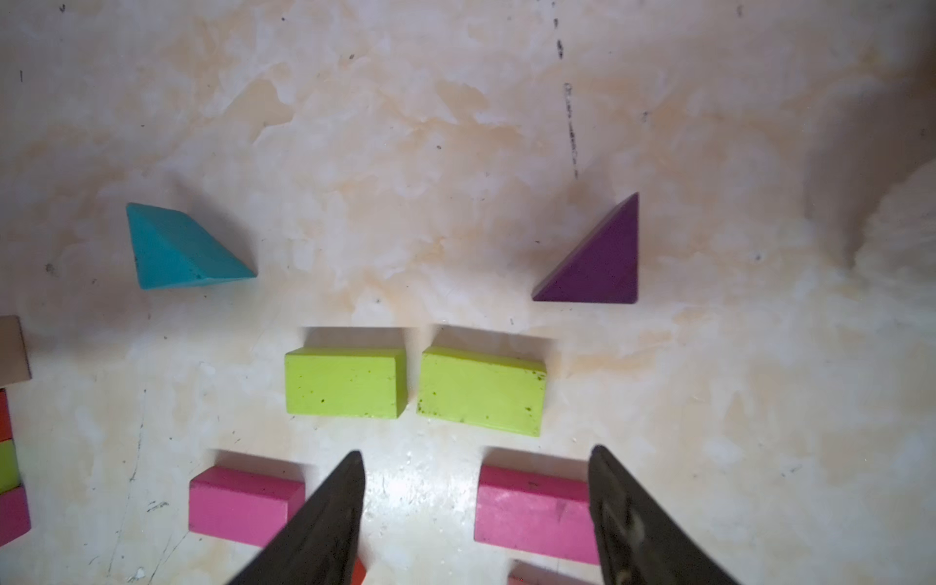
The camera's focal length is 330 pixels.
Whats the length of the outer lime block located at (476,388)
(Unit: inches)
Roughly 2.3in.
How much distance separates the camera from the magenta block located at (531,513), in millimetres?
Looks like 154mm.
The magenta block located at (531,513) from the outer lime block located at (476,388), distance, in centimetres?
Somewhere around 6.0cm.
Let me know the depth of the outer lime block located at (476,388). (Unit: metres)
It's 0.155m away.
